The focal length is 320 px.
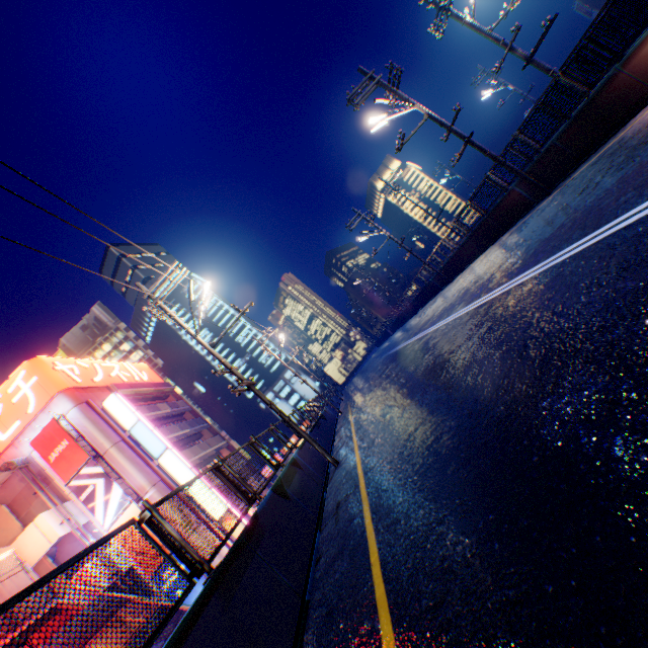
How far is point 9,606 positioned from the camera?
8.57 ft

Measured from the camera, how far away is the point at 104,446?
25.0 m

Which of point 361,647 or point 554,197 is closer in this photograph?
point 361,647

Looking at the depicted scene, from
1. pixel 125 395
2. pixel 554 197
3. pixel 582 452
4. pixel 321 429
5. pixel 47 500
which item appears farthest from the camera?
pixel 125 395

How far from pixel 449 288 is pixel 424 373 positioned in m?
15.8

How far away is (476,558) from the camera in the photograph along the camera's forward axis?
2.50 m

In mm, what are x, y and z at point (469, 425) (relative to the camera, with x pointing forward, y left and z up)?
(4273, -1916, -1342)

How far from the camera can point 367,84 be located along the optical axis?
1416 centimetres

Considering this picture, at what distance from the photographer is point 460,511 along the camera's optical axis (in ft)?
10.2

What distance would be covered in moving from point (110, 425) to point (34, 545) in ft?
26.9

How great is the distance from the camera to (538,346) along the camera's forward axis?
418 centimetres

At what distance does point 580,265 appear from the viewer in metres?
4.89

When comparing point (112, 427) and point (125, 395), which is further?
point (125, 395)

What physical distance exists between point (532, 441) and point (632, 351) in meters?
1.09

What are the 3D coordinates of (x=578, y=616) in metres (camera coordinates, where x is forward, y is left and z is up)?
(1.63, -1.28, -1.47)

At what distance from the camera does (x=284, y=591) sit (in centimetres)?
468

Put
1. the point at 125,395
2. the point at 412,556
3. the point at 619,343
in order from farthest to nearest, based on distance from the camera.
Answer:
the point at 125,395
the point at 412,556
the point at 619,343

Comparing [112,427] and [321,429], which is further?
[112,427]

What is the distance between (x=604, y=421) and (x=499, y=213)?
16.8m

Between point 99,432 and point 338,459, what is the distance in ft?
75.7

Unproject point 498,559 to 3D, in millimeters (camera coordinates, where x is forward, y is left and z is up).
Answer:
(2309, -1244, -1677)

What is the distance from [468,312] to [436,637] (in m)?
9.00

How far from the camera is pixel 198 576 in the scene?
4207mm
